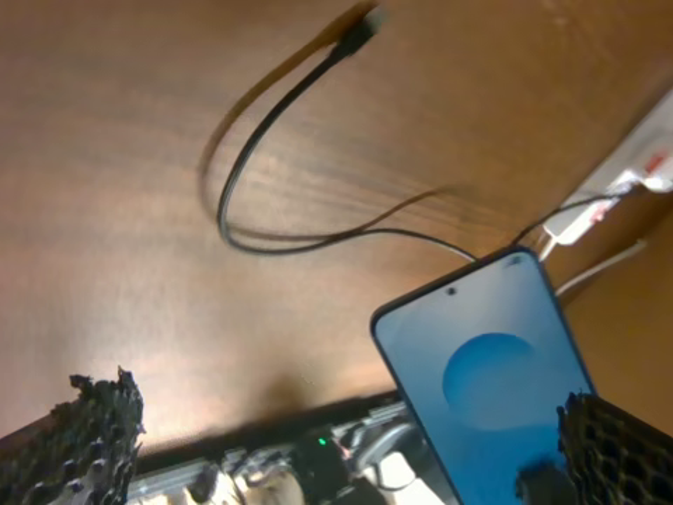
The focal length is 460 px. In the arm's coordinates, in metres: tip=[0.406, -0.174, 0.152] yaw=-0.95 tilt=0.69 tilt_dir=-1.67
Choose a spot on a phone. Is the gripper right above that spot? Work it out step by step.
Phone: at (473, 335)
Going straight down, the gripper lands at: (147, 67)
Gap right in the image: about 0.071 m
Gap up in the image: about -0.071 m
Image right, in the arm's axes = (cos(yaw), sin(yaw)) = (cos(-0.95), sin(-0.95)) = (0.582, -0.813)
Image up, in the arm's axes = (-sin(yaw), cos(yaw)) = (0.813, 0.582)
Move = gap right * image right + gap up * image up = 0.071 * (0.582, -0.813) + (-0.071) * (0.813, 0.582) = (-0.016, -0.099) m
New position = tip + move = (0.406, -0.174) + (-0.016, -0.099) = (0.390, -0.273) m
Length of the move = sqrt((-0.016)^2 + (-0.099)^2) = 0.100 m
Lined up (within 0.02 m)? 0.100 >= 0.02, so no
